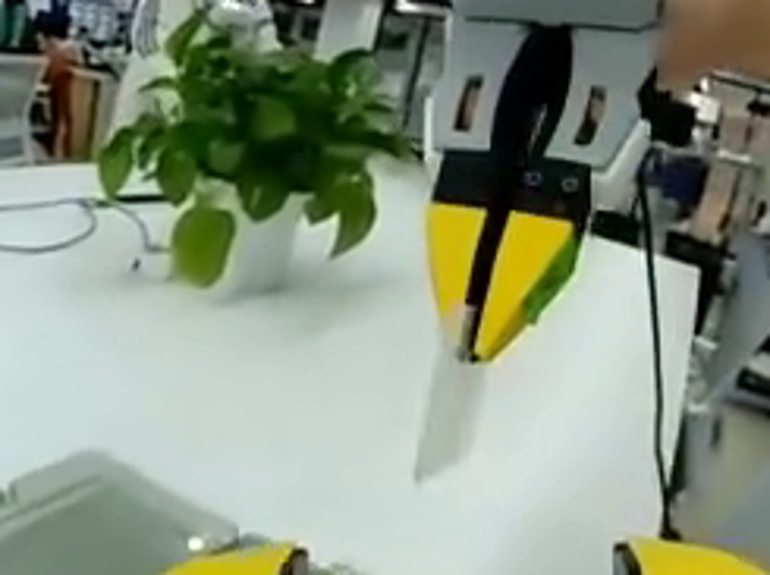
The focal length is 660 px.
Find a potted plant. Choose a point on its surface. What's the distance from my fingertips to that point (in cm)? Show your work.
Where the fingertips would meet: pixel (473, 567), depth ≈ 11.6 cm
Potted plant: pixel (262, 142), depth ≈ 66.0 cm
Forward = object depth - fingertip depth = 66.0 - 11.6 = 54.4 cm
Right of the fingertips ≈ -20.3 cm
Down from the fingertips ≈ -17.7 cm
Distance = sqrt(forward^2 + right^2 + down^2) = sqrt(54.4^2 + (-20.3)^2 + (-17.7)^2) = 60.7 cm
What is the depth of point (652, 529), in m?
0.451
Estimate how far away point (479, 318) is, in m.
0.200
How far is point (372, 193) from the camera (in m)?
0.735
